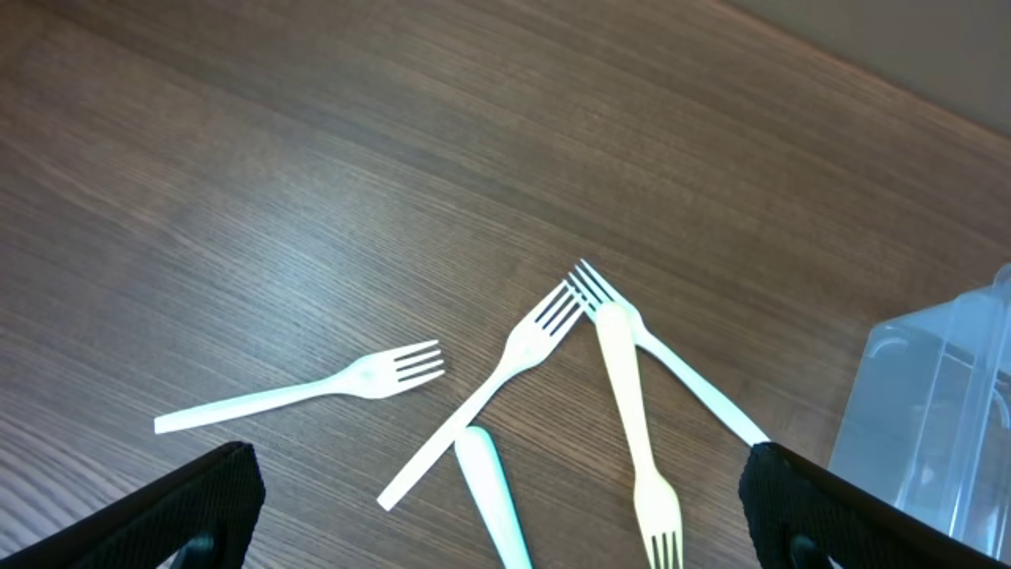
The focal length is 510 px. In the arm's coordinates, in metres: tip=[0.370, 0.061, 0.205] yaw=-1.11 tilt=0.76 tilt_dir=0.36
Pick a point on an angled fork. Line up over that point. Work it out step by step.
Angled fork: pixel (381, 376)
Where the gripper would land: (469, 449)
Error right in the image ≈ -0.053 m
Error up in the image ≈ 0.041 m
Image right, in the arm's axes = (cos(yaw), sin(yaw)) = (cos(-1.11), sin(-1.11)) = (0.445, -0.896)
Image up, in the arm's axes = (-sin(yaw), cos(yaw)) = (0.896, 0.445)
Move = error right × image right + error up × image up = -0.053 × (0.445, -0.896) + 0.041 × (0.896, 0.445) = (0.013, 0.066) m
New position = tip + move = (0.370, 0.061) + (0.013, 0.066) = (0.383, 0.127) m
Distance to move = √(0.013² + 0.066²) = 0.067 m
Lined up already (within 0.02 m)? 0.067 ≥ 0.02, so no
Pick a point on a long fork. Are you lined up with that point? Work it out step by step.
Long fork: pixel (542, 329)
Where the gripper would land: (469, 449)
Error right in the image ≈ 0.045 m
Error up in the image ≈ 0.073 m
Image right, in the arm's axes = (cos(yaw), sin(yaw)) = (cos(-1.11), sin(-1.11)) = (0.445, -0.896)
Image up, in the arm's axes = (-sin(yaw), cos(yaw)) = (0.896, 0.445)
Move = error right × image right + error up × image up = 0.045 × (0.445, -0.896) + 0.073 × (0.896, 0.445) = (0.085, -0.008) m
New position = tip + move = (0.370, 0.061) + (0.085, -0.008) = (0.455, 0.053) m
Distance to move = √(0.085² + (-0.008)²) = 0.085 m
Lined up (within 0.02 m)? 0.085 ≥ 0.02, so no
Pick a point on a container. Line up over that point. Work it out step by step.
Container: pixel (921, 451)
Where the gripper would land: (469, 449)
Error right in the image ≈ 0.231 m
Error up in the image ≈ 0.000 m
Image right, in the arm's axes = (cos(yaw), sin(yaw)) = (cos(-1.11), sin(-1.11)) = (0.445, -0.896)
Image up, in the arm's axes = (-sin(yaw), cos(yaw)) = (0.896, 0.445)
Move = error right × image right + error up × image up = 0.231 × (0.445, -0.896) + 0.000 × (0.896, 0.445) = (0.103, -0.207) m
New position = tip + move = (0.370, 0.061) + (0.103, -0.207) = (0.473, -0.146) m
Distance to move = √(0.103² + (-0.207)²) = 0.231 m
Lined up already (within 0.02 m)? 0.231 ≥ 0.02, so no
